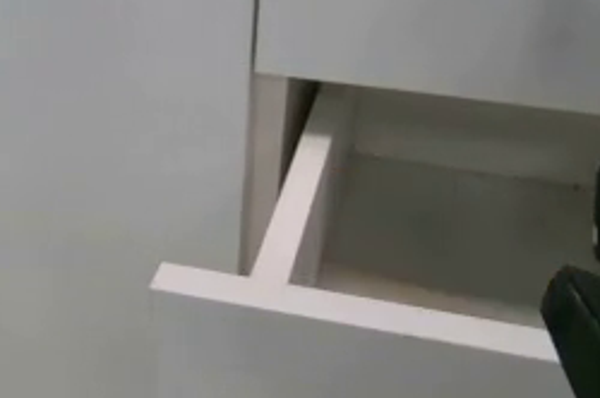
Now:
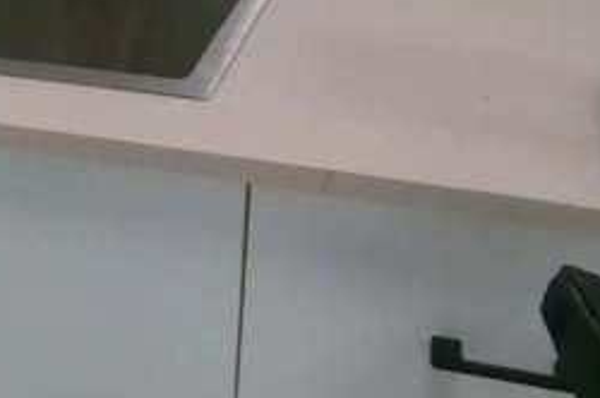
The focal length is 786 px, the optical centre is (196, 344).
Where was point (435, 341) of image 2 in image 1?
out of view
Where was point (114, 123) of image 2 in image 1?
out of view
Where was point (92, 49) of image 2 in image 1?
out of view
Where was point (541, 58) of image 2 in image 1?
out of view
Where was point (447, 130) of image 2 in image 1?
out of view
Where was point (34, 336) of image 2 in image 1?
out of view
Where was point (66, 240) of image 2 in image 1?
out of view
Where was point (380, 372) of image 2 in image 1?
out of view
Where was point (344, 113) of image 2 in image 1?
out of view
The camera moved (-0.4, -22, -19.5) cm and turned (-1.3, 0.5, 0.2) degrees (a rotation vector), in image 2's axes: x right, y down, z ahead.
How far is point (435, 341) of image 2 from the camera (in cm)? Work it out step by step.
In image 1: out of view, so can't triangulate
Depth by eye ≈ 54.3 cm
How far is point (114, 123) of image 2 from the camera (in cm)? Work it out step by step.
In image 1: out of view, so can't triangulate
Depth by eye ≈ 50.6 cm
